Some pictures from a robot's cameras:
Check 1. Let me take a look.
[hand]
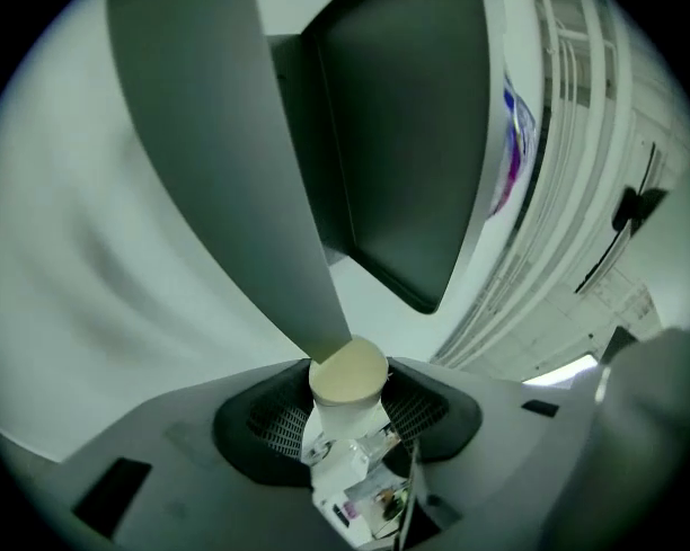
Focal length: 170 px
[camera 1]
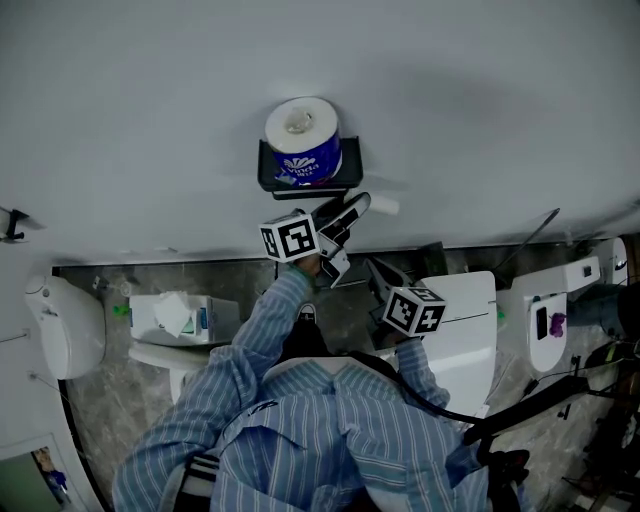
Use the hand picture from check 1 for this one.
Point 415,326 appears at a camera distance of 18.0 inches.
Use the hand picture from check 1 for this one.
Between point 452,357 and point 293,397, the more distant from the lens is point 452,357.
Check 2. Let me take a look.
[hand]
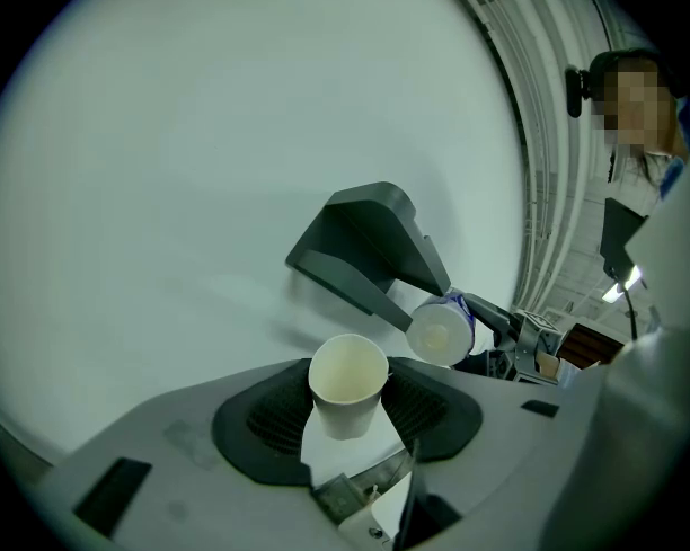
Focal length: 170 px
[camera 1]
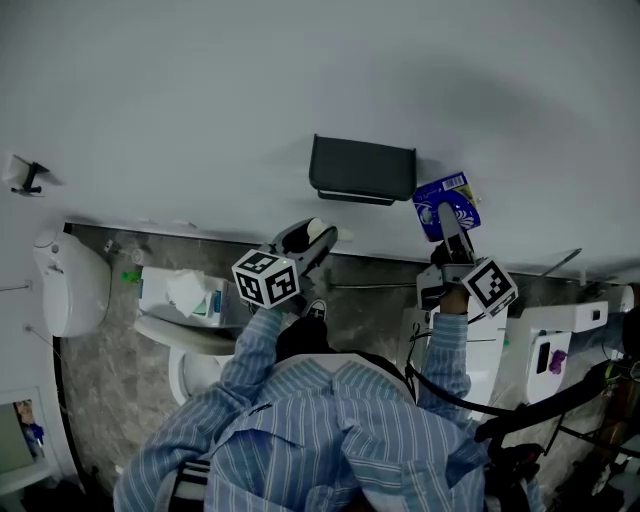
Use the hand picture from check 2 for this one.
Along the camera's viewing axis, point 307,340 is 8.8 inches out.
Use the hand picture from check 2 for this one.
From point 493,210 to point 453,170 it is 14.7 inches.
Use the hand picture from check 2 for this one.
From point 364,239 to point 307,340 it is 6.2 inches.
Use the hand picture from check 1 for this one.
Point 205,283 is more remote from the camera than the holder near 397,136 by 1.6 inches.
